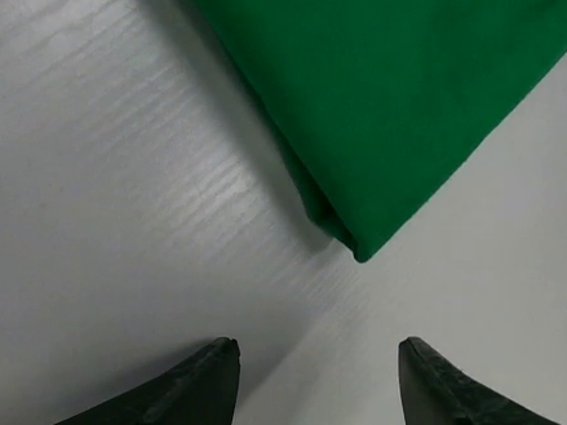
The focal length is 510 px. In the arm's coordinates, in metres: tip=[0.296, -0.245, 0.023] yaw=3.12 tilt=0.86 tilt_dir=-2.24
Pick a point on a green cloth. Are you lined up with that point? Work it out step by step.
Green cloth: at (381, 72)
Spot straight below the gripper: (285, 328)
Error right in the picture ≈ 0.024 m
Error up in the picture ≈ 0.077 m
Picture right, in the arm's axes = (cos(yaw), sin(yaw)) = (cos(3.12), sin(3.12)) = (-1.000, 0.022)
Picture up, in the arm's axes = (-sin(yaw), cos(yaw)) = (-0.022, -1.000)
Move = error right × picture right + error up × picture up = 0.024 × (-1.000, 0.022) + 0.077 × (-0.022, -1.000) = (-0.026, -0.076) m
Target = tip + move = (0.296, -0.245) + (-0.026, -0.076) = (0.270, -0.321) m
Length of the move = √((-0.026)² + (-0.076)²) = 0.080 m
Lined up (within 0.02 m)? 0.080 ≥ 0.02, so no
